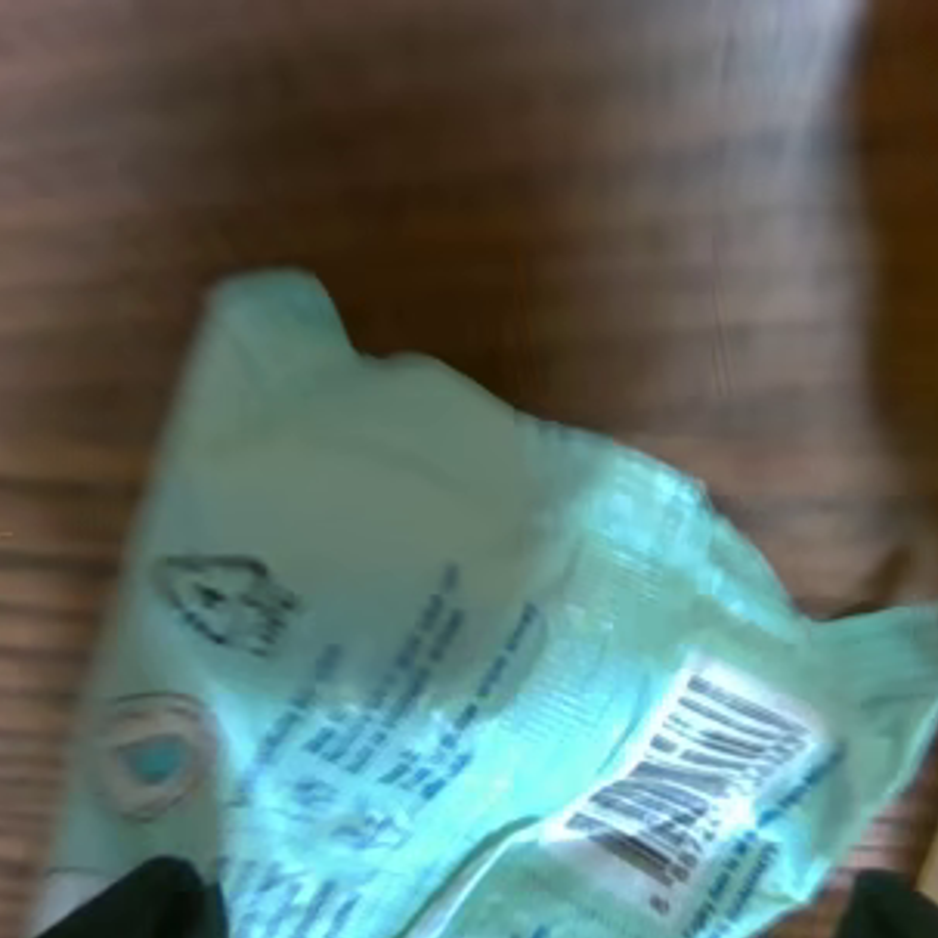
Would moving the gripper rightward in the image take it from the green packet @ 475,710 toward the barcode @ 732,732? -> yes
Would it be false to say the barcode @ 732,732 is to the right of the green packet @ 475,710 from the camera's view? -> no
